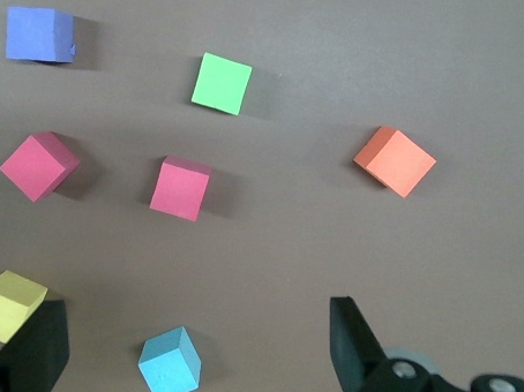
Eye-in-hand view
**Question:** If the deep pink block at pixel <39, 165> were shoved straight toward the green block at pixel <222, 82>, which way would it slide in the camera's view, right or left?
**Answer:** Right.

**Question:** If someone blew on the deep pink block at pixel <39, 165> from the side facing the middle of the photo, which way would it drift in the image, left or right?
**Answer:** Left.

